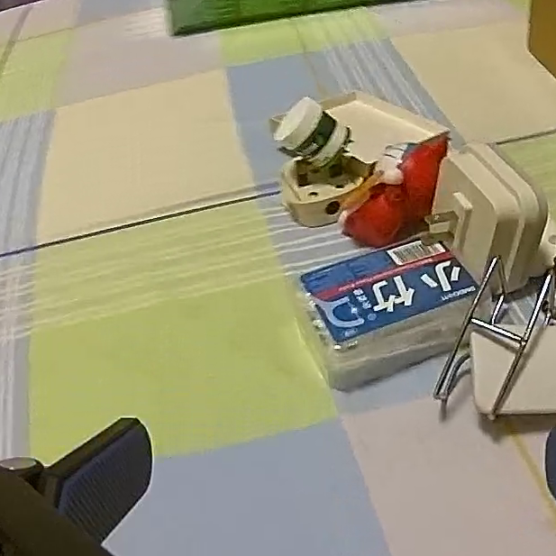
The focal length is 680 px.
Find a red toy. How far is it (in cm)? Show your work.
Location: (398, 194)
Endpoints: (364, 244), (442, 134)
Span in the image = sqrt((442 - 364)^2 + (244 - 134)^2) = 135 px
True span: about 7.8 cm
Distance = focal length * true span / span in the image = 680 * 7.8 / 135 = 39.3 cm
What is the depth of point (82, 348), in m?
0.34
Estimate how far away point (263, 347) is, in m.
0.33
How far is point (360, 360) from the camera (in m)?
0.30
